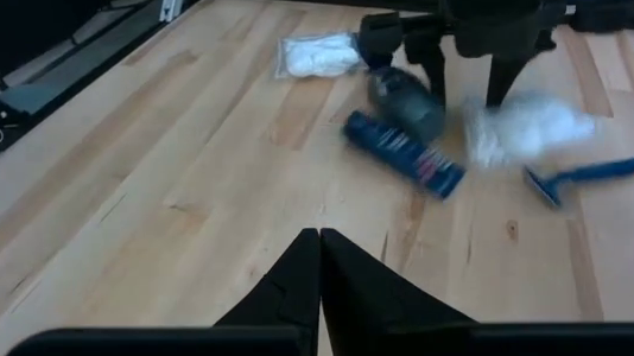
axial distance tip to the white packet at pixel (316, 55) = 34.9 cm
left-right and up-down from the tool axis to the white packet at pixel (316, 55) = right by 1.9 cm and up by 3.8 cm
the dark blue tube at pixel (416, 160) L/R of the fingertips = right
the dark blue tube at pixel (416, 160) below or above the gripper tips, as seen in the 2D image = above
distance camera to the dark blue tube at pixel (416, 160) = 30.9 cm
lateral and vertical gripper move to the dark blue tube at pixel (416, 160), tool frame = right by 9.1 cm and down by 3.6 cm
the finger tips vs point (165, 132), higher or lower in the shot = lower
